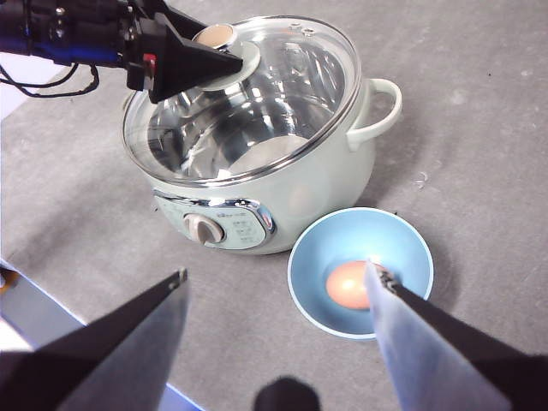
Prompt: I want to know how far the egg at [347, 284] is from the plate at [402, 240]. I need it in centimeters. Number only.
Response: 6.5

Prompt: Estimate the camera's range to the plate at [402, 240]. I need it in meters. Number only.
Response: 0.348

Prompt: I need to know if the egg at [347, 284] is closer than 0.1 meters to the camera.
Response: No

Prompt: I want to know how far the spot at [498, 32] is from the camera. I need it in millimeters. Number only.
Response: 536

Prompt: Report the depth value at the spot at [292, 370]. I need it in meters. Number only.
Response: 0.341

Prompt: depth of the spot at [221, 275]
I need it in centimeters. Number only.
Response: 41.8

